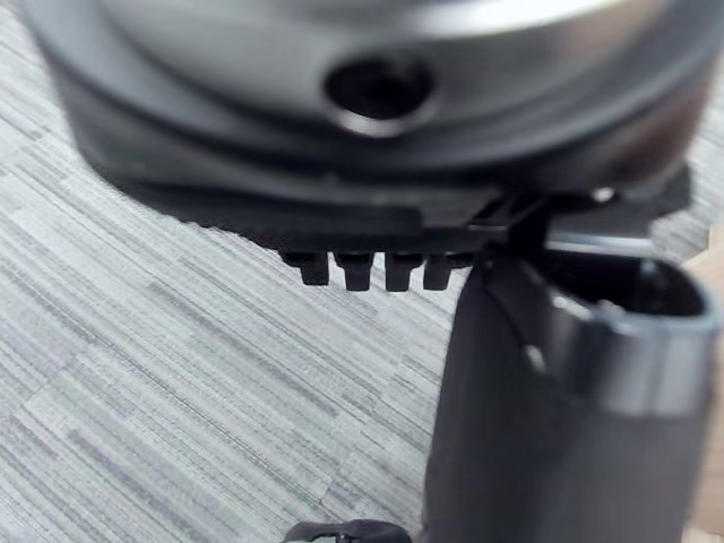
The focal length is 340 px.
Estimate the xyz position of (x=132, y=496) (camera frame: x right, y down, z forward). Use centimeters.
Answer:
(-37.8, 31.6, 51.7)

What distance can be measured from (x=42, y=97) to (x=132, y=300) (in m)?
0.603

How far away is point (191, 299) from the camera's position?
657 mm

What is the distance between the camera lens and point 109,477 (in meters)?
0.520

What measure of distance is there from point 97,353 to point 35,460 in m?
0.178

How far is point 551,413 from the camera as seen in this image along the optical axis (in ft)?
0.151

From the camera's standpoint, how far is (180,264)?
0.680m

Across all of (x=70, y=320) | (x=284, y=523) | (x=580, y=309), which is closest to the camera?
(x=580, y=309)

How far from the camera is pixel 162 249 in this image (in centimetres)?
68.6

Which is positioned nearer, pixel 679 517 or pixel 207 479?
pixel 679 517

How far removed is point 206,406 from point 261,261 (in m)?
0.299

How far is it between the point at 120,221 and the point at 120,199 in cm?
5.5

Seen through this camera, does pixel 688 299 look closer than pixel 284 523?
Yes

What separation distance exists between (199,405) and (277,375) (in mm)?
136

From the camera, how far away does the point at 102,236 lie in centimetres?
67.2

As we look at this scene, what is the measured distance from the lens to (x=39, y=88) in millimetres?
786

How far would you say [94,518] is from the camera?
0.496 meters

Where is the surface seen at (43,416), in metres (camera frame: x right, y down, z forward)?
(-0.538, 0.202, 0.534)

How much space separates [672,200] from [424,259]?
0.079 m

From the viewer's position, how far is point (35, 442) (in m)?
0.518

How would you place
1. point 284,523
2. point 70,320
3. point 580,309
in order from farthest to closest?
point 70,320 > point 284,523 > point 580,309

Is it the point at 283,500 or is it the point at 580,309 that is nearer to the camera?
the point at 580,309

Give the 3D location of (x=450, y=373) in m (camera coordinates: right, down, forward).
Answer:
(0.015, 0.017, 0.070)
